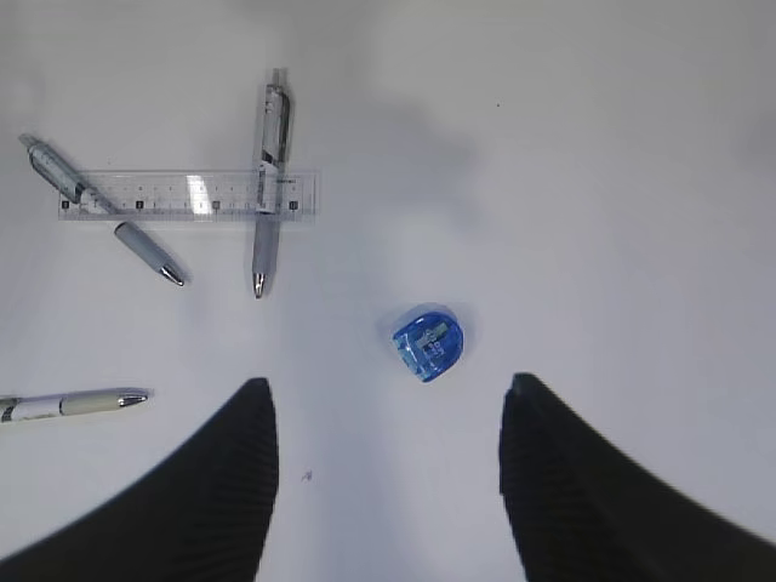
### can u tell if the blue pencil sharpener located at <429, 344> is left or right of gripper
right

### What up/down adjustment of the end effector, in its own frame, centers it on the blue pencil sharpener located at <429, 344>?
down 119 millimeters

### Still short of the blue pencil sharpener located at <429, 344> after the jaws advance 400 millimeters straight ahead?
no

